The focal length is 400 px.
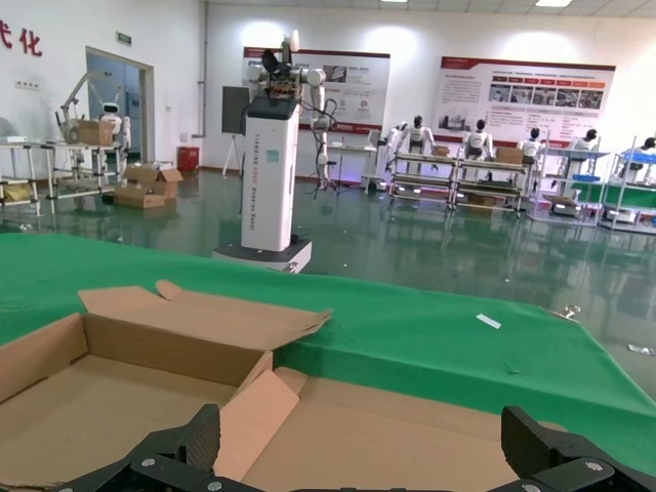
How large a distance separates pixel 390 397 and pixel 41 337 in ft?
1.287

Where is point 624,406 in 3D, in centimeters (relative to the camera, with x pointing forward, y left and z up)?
(45.3, -33.6, -18.1)

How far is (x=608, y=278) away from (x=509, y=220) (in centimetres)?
196.7

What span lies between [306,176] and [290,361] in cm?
599.6

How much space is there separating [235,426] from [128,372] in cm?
21.2

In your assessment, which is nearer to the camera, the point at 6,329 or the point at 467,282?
the point at 6,329

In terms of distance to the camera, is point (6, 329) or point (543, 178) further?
point (543, 178)

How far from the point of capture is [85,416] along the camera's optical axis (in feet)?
1.271

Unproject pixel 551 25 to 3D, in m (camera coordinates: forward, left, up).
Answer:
(5.663, -3.164, 3.188)

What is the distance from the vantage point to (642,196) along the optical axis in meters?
4.990

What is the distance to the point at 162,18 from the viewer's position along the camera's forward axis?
5939 mm

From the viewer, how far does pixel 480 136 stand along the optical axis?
5.591 meters

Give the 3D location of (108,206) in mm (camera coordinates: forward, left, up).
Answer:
(4512, 2512, 474)

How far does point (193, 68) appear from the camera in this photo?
21.765ft

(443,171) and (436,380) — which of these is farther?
(443,171)

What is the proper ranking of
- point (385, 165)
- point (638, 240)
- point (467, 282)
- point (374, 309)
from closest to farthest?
point (374, 309) < point (467, 282) < point (638, 240) < point (385, 165)

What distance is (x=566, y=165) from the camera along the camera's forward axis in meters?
5.524

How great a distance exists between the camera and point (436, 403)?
18.10 inches

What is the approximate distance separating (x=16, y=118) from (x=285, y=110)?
3.758 meters

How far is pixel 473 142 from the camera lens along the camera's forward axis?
5611 mm

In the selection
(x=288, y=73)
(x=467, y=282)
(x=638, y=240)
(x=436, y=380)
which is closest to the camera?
(x=436, y=380)

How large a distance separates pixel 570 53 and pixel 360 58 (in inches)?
118.61

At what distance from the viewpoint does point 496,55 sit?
19.222ft
